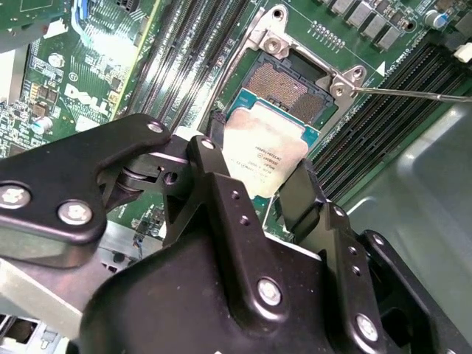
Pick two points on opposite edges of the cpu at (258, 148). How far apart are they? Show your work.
Physical size ≈ 4.3 cm
Edge pixels: (223, 128), (294, 170)
Size in the image = √((294 − 223)² + (170 − 128)²) = 82 px
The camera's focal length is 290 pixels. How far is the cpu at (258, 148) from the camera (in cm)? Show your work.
Depth = focal length × physical size / size in the image = 290 × 4.3 / 82 = 15.2 cm
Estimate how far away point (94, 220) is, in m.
0.06
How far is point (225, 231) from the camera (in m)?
0.07
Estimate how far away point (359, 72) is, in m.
0.17
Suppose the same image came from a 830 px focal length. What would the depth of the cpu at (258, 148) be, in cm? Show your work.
Depth = focal length × physical size / size in the image = 830 × 4.3 / 82 = 43.5 cm
